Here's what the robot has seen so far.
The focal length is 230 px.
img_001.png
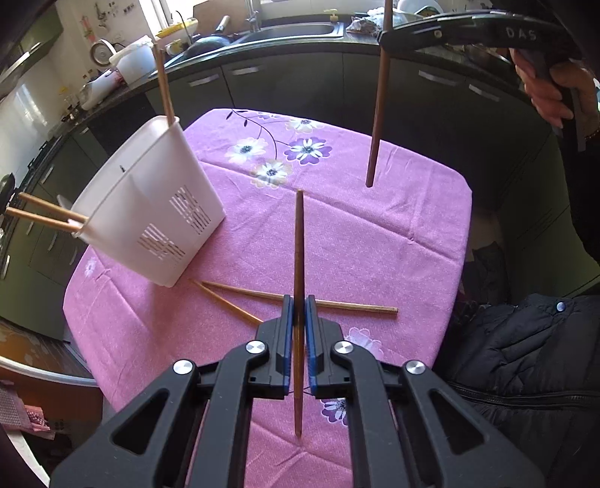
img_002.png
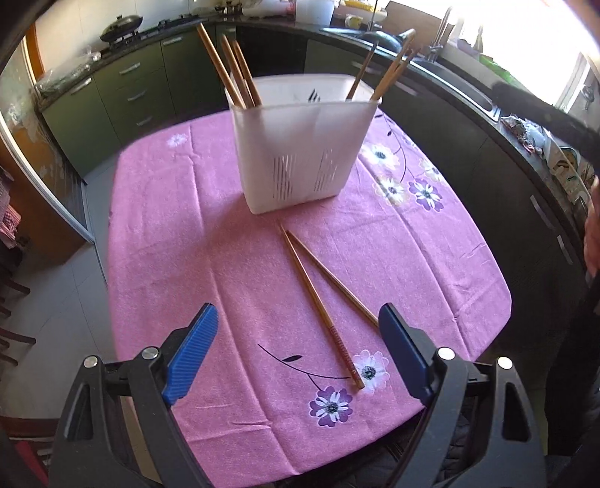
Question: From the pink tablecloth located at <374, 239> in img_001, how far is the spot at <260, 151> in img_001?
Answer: In the real scene, the pink tablecloth located at <374, 239> in img_001 and the spot at <260, 151> in img_001 are separated by 237 mm, point to point.

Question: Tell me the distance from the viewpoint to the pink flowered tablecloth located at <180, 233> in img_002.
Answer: By my estimate, the pink flowered tablecloth located at <180, 233> in img_002 is 272 mm from the camera.

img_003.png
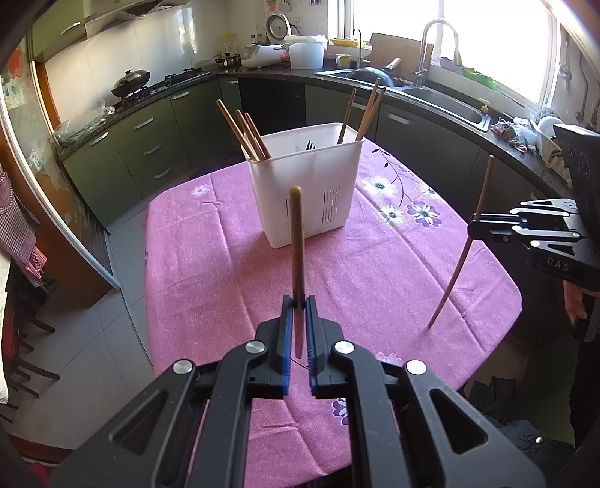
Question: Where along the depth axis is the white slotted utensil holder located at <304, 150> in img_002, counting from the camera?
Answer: From the lens, the white slotted utensil holder located at <304, 150> in img_002 is about 215 mm away.

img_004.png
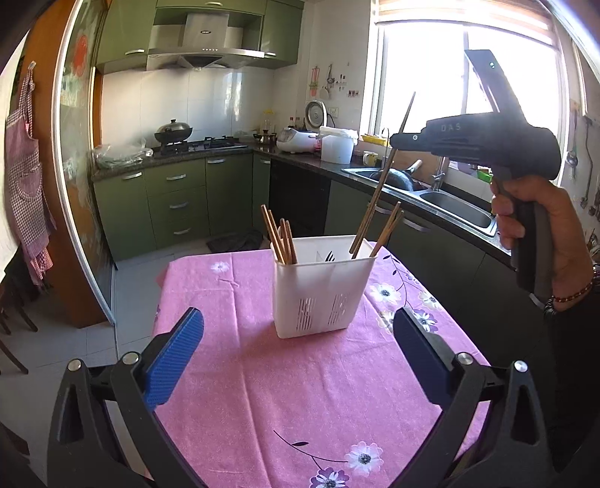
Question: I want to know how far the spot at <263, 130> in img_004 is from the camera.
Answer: Seen from the camera, the spot at <263, 130> in img_004 lies at a depth of 1925 mm.

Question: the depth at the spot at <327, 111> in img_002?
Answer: The depth at the spot at <327, 111> in img_002 is 176 mm.

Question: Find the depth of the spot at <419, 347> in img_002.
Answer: Along the camera's viewing axis, the spot at <419, 347> in img_002 is 75 mm out.

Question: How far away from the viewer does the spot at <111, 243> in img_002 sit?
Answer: The camera sees the spot at <111, 243> in img_002 at a depth of 253 mm.

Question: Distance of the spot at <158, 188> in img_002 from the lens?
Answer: The estimated depth of the spot at <158, 188> in img_002 from the camera is 302 mm.

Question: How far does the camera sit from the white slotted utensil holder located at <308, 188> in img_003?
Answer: The distance from the camera to the white slotted utensil holder located at <308, 188> in img_003 is 278 mm.

